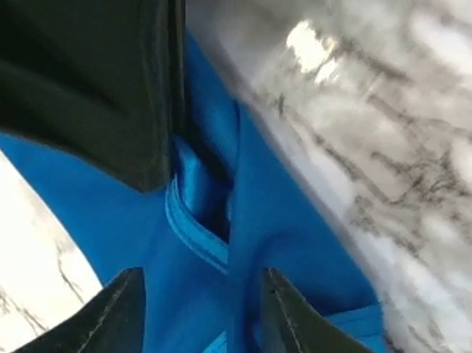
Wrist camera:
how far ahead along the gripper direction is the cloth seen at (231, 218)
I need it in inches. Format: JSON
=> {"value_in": 0.8}
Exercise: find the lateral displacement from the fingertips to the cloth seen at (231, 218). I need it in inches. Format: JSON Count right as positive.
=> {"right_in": 0.3}
